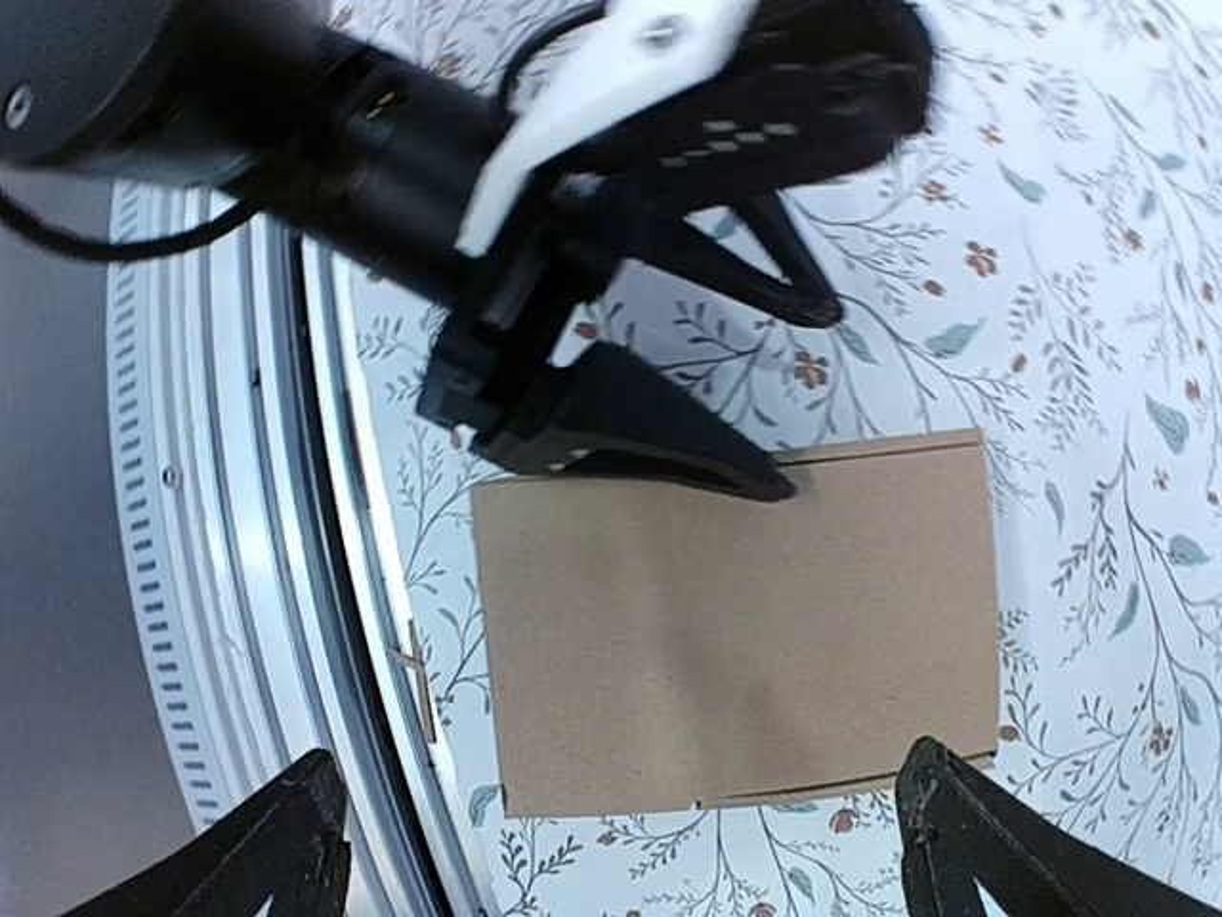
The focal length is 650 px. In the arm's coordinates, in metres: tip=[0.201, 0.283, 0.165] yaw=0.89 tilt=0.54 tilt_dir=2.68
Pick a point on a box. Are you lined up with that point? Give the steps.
Box: at (697, 648)
Going straight down, the gripper lands at: (662, 661)
Gap right in the image ≈ 0.011 m
Gap up in the image ≈ 0.004 m
Image right, in the arm's axes = (cos(yaw), sin(yaw)) = (cos(0.89), sin(0.89)) = (0.629, 0.777)
Image up, in the arm's axes = (-sin(yaw), cos(yaw)) = (-0.777, 0.629)
Move = gap right × image right + gap up × image up = 0.011 × (0.629, 0.777) + 0.004 × (-0.777, 0.629) = (0.004, 0.011) m
Goal = tip + move = (0.201, 0.283) + (0.004, 0.011) = (0.205, 0.294) m
Length of the move = √(0.004² + 0.011²) = 0.012 m
Lined up (within 0.02 m)? 0.012 < 0.02, so yes
